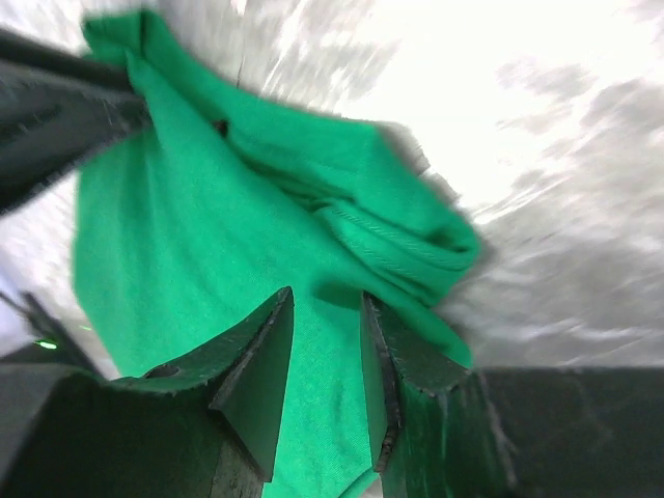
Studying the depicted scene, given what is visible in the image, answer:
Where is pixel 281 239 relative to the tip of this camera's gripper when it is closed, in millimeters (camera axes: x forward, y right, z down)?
(6, -17, -22)

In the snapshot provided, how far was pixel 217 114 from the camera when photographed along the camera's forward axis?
0.169 metres

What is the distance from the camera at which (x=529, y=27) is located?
0.096m

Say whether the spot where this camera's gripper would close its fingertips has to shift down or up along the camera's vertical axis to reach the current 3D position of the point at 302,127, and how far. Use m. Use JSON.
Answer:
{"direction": "up", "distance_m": 0.061}

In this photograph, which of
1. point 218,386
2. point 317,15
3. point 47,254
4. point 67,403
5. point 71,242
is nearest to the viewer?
point 67,403

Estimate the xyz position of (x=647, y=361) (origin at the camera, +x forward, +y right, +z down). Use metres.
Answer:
(0.105, 0.080, 0.030)

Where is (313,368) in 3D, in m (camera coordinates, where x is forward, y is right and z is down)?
(0.171, -0.011, 0.051)

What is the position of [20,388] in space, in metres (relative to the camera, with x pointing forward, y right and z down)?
(0.033, -0.026, 0.012)

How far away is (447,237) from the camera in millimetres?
123

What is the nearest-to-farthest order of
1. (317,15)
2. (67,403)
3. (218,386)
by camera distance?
(67,403), (218,386), (317,15)

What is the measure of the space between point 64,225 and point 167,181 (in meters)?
0.235

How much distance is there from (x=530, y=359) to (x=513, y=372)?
104 mm

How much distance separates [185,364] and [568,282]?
9.9 cm

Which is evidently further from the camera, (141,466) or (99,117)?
(99,117)

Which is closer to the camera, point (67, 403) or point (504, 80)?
point (67, 403)

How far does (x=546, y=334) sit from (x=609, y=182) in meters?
0.047

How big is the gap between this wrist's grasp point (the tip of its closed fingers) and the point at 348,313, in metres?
0.011

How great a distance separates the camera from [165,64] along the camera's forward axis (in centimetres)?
18.0

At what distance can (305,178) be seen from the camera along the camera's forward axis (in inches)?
5.84

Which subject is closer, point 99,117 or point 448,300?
point 448,300

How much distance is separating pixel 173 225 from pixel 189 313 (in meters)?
0.051

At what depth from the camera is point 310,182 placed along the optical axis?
0.147 m

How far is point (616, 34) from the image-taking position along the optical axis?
0.087 m

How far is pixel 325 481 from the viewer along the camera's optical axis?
194 millimetres

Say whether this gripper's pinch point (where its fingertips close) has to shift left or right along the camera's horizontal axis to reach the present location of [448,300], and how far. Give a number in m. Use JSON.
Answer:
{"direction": "right", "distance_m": 0.042}

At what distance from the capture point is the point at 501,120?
107 millimetres

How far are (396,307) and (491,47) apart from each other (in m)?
0.079
